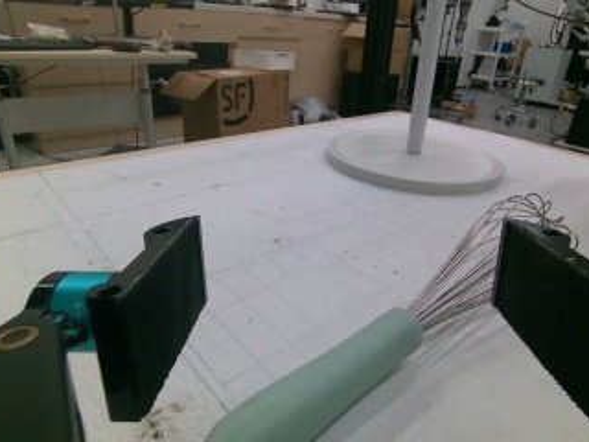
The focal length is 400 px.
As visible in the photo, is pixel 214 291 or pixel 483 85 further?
pixel 483 85

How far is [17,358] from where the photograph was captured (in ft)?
0.188

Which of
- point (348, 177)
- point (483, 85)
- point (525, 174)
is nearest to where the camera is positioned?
point (348, 177)

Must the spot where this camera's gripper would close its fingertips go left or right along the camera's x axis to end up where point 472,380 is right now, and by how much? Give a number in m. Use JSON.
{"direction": "right", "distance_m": 0.071}

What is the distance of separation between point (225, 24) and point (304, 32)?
2.217ft

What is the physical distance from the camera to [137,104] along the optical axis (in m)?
1.885

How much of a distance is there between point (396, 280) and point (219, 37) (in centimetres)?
267.2

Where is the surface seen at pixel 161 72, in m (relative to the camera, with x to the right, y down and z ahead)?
(-0.744, -0.830, 2.261)

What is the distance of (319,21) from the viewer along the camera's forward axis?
3028 mm

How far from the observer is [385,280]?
259 mm

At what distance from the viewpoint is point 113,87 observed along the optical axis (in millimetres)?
2262

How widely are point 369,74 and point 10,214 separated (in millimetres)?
1916

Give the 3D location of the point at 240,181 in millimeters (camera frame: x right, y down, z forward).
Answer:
(-55, -40, 408)

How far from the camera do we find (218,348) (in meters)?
0.201

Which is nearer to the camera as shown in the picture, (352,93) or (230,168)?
(230,168)

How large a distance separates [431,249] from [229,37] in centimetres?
267.5

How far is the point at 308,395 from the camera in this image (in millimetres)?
153

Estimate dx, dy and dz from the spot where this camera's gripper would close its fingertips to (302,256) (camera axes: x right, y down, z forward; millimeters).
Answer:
(-8, 18, 170)

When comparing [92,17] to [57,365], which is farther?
[92,17]

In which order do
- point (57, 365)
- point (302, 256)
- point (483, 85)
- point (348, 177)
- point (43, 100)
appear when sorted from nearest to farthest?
point (57, 365) < point (302, 256) < point (348, 177) < point (43, 100) < point (483, 85)

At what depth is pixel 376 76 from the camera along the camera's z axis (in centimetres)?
197.7

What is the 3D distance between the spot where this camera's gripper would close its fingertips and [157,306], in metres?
0.054

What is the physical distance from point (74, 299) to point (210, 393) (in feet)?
0.388

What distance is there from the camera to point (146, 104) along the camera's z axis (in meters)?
1.837

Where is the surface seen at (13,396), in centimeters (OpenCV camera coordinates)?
(-3.4, 2.1, 5.0)

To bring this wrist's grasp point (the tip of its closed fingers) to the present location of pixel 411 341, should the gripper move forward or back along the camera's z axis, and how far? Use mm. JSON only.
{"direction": "forward", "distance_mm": 75}

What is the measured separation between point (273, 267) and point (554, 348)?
20.3cm
